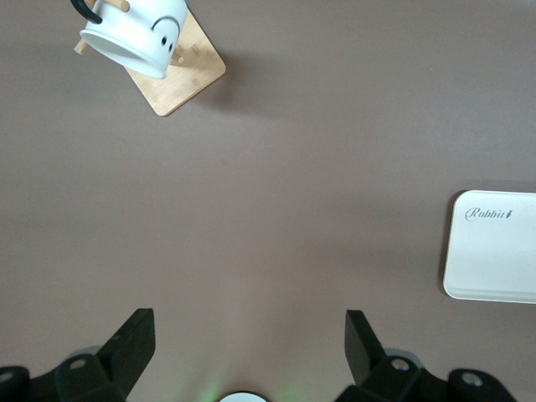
[request] side-to-side offset of the white smiley cup from fingertips
[reply] 12.5cm to the left.
[request] Where do I need to move, side to side and up and down, to be pointing at the black handle?
[reply] 16.0cm to the left, 22.7cm up.
[request] In the approach direction, what's the distance between the fingertips and the white smiley cup?
[reply] 18.5cm.
[request] In the wrist-mounted camera's picture, how far above or below the tool's aim does the white smiley cup appear?
[reply] 21.7cm up.
[request] distance camera the black handle
[reply] 31.3cm.
